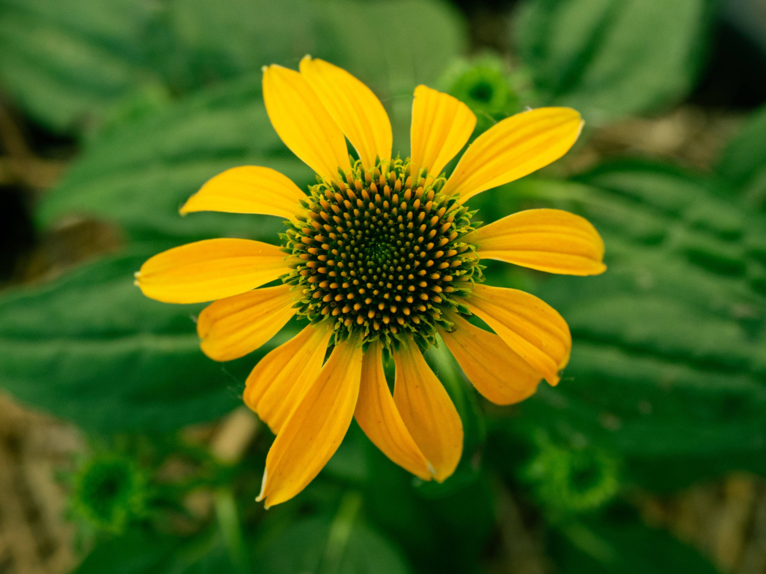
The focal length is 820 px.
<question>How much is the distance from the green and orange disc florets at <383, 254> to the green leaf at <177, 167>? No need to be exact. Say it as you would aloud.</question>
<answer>Six centimetres</answer>
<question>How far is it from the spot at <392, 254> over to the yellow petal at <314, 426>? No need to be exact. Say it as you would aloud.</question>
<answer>Three centimetres</answer>
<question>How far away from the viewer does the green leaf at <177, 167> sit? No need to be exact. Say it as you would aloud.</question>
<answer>Eighteen centimetres</answer>
